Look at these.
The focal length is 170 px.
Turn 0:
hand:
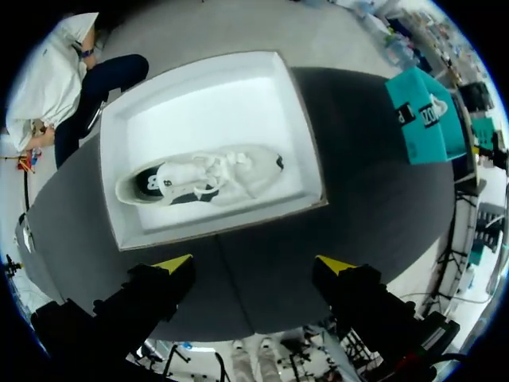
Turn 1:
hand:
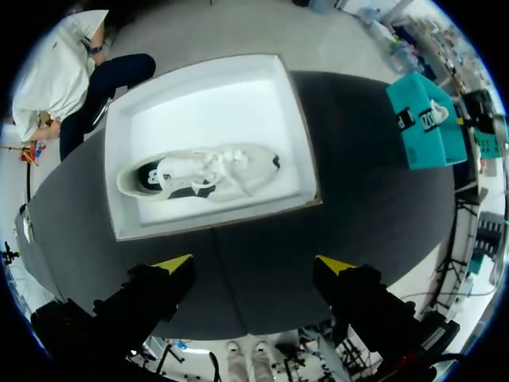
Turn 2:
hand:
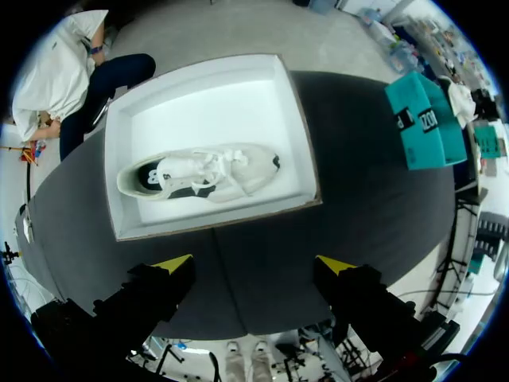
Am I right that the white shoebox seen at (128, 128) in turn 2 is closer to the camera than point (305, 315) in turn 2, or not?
yes
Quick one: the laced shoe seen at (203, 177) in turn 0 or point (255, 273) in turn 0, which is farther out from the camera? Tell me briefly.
Point (255, 273) in turn 0 lies farther out.
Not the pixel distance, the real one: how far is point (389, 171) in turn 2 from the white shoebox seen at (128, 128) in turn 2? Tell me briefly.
70.5 cm or so.
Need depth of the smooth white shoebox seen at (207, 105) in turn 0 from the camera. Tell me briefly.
About 30.9 cm.
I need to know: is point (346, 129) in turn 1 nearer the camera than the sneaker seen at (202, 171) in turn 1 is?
no
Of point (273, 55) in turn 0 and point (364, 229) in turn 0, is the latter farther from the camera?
yes
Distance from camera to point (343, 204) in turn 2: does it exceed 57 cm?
no
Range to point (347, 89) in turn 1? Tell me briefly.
Point (347, 89) in turn 1 sits about 34.4 cm away.
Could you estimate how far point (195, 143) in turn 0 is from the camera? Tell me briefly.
The camera is 31.4 cm from point (195, 143) in turn 0.
